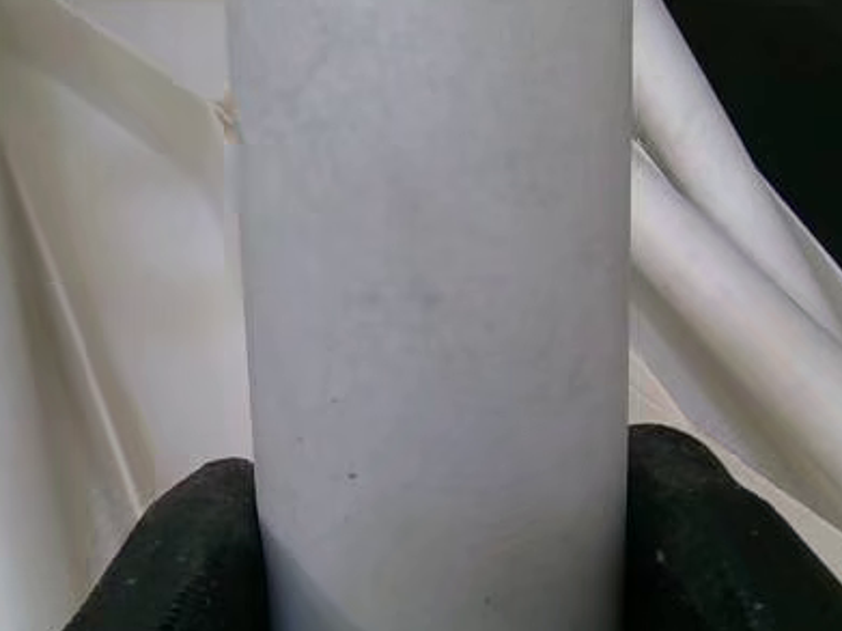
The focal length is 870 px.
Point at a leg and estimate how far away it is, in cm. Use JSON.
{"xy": [427, 345], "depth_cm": 6.7}
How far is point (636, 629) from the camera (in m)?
0.08
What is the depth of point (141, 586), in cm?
6.9
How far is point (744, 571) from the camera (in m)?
0.07
